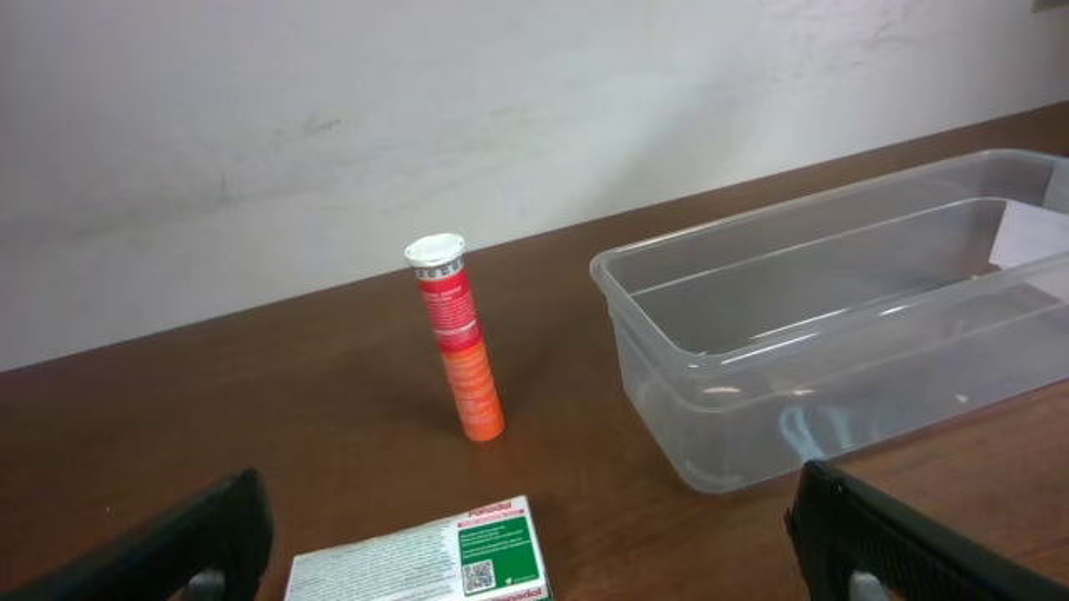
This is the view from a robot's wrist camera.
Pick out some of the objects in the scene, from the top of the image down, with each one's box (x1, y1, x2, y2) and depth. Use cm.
- clear plastic container: [591, 150, 1069, 492], 27.0 cm
- red orange tube: [404, 234, 504, 441], 29.1 cm

